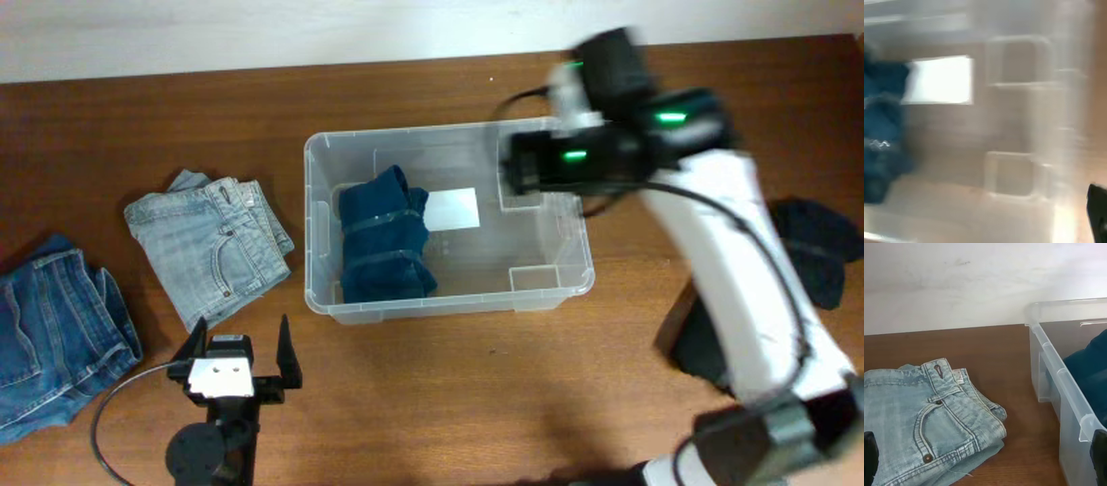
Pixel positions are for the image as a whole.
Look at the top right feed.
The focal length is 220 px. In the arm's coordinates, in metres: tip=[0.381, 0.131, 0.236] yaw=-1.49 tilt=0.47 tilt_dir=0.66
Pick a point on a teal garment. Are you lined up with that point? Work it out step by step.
Teal garment: pixel (871, 141)
Spot straight below the gripper: (1008, 137)
Error right in the image ~ -0.195 m
Error up in the image ~ -0.006 m
Image right, in the arm's axes = (cos(yaw), sin(yaw)) = (cos(-1.49), sin(-1.49)) = (0.081, -0.997)
Image up, in the arm's axes = (-sin(yaw), cos(yaw)) = (0.997, 0.081)
Move = error right * image right + error up * image up = -0.195 * (0.081, -0.997) + (-0.006) * (0.997, 0.081) = (-0.022, 0.194) m
Goal = tip + move = (0.381, 0.131) + (-0.022, 0.194) = (0.359, 0.325) m
Length of the move = sqrt((-0.022)**2 + 0.194**2) = 0.195 m
Lined up (within 0.02 m)? 0.195 >= 0.02, so no
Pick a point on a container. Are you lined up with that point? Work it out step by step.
Container: pixel (1067, 101)
Spot straight below the gripper: (1008, 137)
Error right in the image ~ 0.083 m
Error up in the image ~ 0.055 m
Image right, in the arm's axes = (cos(yaw), sin(yaw)) = (cos(-1.49), sin(-1.49)) = (0.081, -0.997)
Image up, in the arm's axes = (-sin(yaw), cos(yaw)) = (0.997, 0.081)
Move = error right * image right + error up * image up = 0.083 * (0.081, -0.997) + 0.055 * (0.997, 0.081) = (0.062, -0.078) m
Goal = tip + move = (0.381, 0.131) + (0.062, -0.078) = (0.443, 0.053) m
Length of the move = sqrt(0.062**2 + (-0.078)**2) = 0.100 m
Lined up (within 0.02 m)? 0.100 >= 0.02, so no
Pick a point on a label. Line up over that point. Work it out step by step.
Label: pixel (942, 80)
Spot straight below the gripper: (1008, 137)
Error right in the image ~ -0.105 m
Error up in the image ~ 0.090 m
Image right, in the arm's axes = (cos(yaw), sin(yaw)) = (cos(-1.49), sin(-1.49)) = (0.081, -0.997)
Image up, in the arm's axes = (-sin(yaw), cos(yaw)) = (0.997, 0.081)
Move = error right * image right + error up * image up = -0.105 * (0.081, -0.997) + 0.090 * (0.997, 0.081) = (0.081, 0.112) m
Goal = tip + move = (0.381, 0.131) + (0.081, 0.112) = (0.462, 0.243) m
Length of the move = sqrt(0.081**2 + 0.112**2) = 0.138 m
Already lined up (within 0.02 m)? 0.138 >= 0.02, so no
